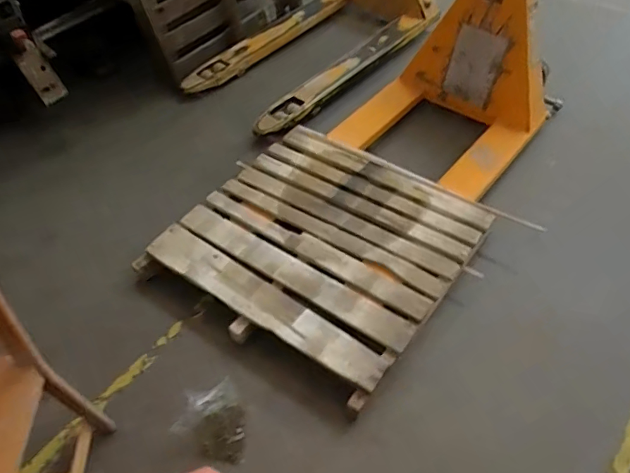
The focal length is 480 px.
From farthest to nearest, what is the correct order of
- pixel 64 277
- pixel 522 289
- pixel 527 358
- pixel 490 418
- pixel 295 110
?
pixel 295 110 > pixel 64 277 > pixel 522 289 > pixel 527 358 > pixel 490 418

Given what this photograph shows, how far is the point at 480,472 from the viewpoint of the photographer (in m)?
1.359

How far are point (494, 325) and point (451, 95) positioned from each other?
1188 millimetres

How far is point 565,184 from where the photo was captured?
208.3cm

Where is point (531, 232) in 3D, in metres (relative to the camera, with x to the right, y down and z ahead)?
(0.813, -0.015, 1.813)

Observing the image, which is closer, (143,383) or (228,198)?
(143,383)

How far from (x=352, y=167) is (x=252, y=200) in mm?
445

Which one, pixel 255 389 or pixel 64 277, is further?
pixel 64 277

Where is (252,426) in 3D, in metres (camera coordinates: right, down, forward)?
(-0.196, 0.591, 1.504)

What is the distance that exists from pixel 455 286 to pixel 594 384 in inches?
20.71

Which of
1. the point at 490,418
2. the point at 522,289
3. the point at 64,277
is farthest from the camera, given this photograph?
the point at 64,277

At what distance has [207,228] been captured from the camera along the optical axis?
1.854m

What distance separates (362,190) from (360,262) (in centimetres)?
40.9

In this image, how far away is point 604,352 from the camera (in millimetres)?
1627

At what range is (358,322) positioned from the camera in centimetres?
151.2

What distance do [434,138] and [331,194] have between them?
69.1 cm

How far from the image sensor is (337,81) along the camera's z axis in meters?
2.585

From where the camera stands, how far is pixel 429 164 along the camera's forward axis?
2.289m

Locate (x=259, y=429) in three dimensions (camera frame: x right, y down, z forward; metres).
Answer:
(-0.172, 0.599, 1.498)

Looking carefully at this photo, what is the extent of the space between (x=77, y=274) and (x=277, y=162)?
3.154ft

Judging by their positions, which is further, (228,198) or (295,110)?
(295,110)

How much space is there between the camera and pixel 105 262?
2023mm

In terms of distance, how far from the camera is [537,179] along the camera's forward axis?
6.863 ft
